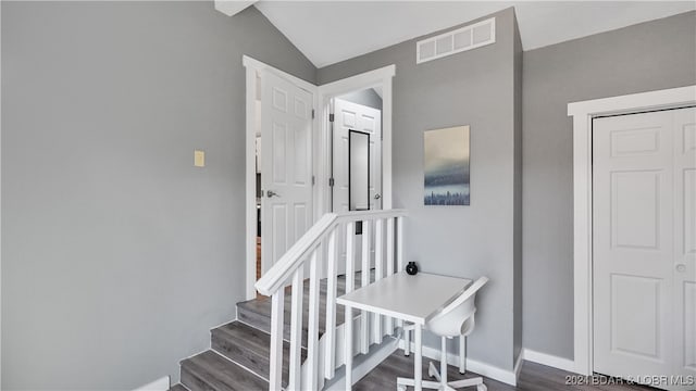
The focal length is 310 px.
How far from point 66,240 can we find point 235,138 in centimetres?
126

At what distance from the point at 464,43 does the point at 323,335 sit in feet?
7.73

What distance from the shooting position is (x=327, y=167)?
334 cm

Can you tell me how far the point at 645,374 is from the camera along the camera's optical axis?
7.15 feet

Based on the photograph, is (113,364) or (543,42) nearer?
(113,364)

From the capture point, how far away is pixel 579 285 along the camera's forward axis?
232cm

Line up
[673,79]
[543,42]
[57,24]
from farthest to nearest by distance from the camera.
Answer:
[543,42]
[673,79]
[57,24]

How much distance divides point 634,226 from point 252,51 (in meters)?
3.21

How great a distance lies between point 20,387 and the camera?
62.2 inches

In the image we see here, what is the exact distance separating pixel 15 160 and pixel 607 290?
374 centimetres

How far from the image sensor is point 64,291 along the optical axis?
1722mm

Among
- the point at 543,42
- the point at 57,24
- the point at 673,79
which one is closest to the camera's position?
the point at 57,24

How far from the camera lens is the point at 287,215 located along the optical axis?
2.97 m

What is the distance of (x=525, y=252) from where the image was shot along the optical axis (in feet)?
8.27

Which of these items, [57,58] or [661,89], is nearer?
[57,58]

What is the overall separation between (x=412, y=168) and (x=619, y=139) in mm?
1462

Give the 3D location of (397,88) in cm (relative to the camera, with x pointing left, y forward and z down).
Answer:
(-44, 277, -95)

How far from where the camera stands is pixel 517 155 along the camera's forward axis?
7.65 feet

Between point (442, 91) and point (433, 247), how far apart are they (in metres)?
1.25

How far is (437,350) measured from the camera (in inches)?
99.2

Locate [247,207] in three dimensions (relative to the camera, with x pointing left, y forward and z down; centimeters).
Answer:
(84, 262, 10)

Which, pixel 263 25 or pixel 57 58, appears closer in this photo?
pixel 57 58

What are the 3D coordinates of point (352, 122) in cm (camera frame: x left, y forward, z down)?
(-6, 362, -85)
